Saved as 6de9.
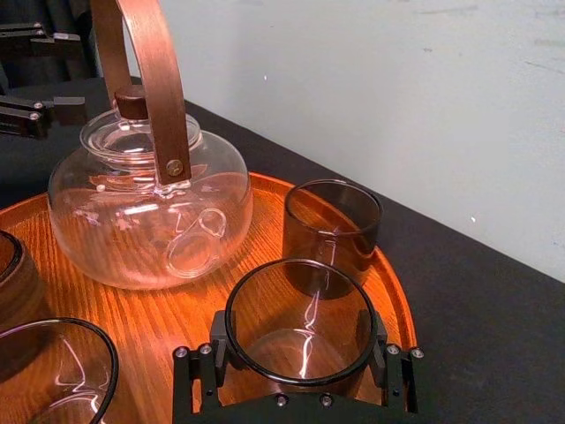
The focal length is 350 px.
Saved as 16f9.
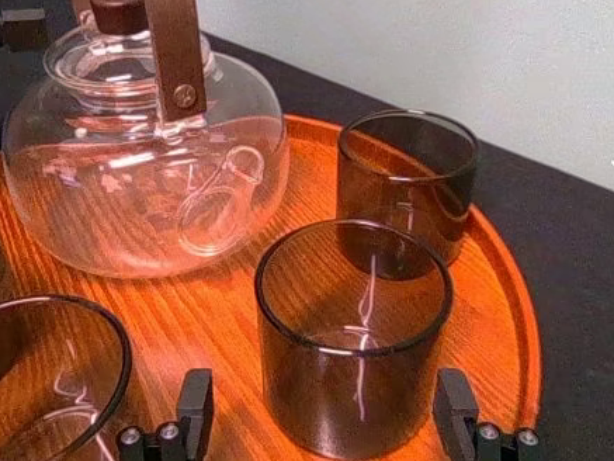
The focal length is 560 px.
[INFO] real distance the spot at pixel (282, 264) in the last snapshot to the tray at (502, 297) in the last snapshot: 116 millimetres.
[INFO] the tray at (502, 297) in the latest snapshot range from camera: 257 millimetres.
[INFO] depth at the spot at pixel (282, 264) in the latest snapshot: 199 millimetres.
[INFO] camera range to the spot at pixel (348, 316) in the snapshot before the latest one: 179 millimetres.
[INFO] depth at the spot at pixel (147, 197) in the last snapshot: 236 millimetres.
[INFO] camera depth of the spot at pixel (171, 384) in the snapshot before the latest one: 189 millimetres.
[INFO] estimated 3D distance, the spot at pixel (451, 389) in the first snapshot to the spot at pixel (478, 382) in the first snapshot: 18 millimetres.
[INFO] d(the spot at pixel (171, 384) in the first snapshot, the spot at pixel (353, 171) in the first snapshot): 291 millimetres.
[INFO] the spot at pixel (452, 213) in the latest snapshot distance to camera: 254 millimetres.
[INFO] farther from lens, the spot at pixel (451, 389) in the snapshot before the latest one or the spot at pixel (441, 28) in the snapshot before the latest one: The spot at pixel (441, 28) in the snapshot before the latest one.
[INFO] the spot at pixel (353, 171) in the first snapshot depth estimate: 399 millimetres.
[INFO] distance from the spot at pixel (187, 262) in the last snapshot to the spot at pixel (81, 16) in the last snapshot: 149 millimetres.
